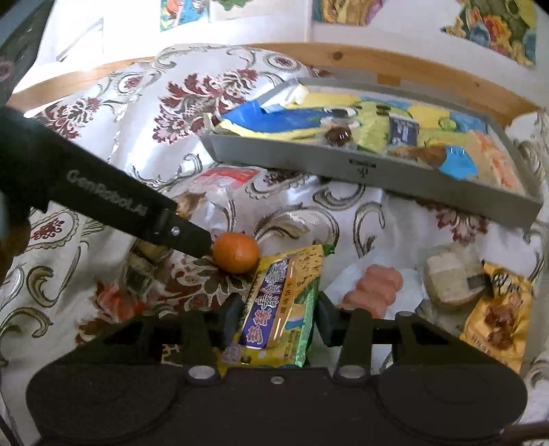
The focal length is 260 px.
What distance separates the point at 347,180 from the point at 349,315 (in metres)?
0.160

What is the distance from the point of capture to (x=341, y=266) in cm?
19.8

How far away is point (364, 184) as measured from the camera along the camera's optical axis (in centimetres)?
22.2

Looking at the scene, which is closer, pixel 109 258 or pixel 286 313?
pixel 286 313

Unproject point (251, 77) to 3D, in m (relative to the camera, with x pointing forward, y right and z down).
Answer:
(0.348, -0.041, -0.251)

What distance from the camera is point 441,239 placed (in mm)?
187

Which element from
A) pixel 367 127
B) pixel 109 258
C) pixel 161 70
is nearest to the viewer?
pixel 109 258

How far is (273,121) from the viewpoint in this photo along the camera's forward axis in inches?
13.08

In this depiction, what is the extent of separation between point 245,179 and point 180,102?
19.0 centimetres

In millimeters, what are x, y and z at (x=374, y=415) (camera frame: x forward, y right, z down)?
(40, 20, 36)

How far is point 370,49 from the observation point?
1.223ft

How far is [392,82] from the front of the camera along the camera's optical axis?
1.290 feet

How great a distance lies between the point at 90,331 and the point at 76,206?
11.9 cm

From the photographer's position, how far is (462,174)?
159 millimetres

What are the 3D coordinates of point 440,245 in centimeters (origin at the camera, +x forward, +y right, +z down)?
(17.8, 13.2, 0.7)

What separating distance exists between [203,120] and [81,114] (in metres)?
0.224

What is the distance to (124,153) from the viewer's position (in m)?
0.252

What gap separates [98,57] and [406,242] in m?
1.444

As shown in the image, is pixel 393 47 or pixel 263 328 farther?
pixel 393 47

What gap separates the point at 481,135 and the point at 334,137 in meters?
0.187

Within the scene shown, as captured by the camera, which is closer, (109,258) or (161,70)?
(109,258)

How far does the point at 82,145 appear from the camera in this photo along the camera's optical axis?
0.272m

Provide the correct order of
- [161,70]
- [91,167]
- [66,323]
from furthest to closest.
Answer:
[161,70]
[66,323]
[91,167]
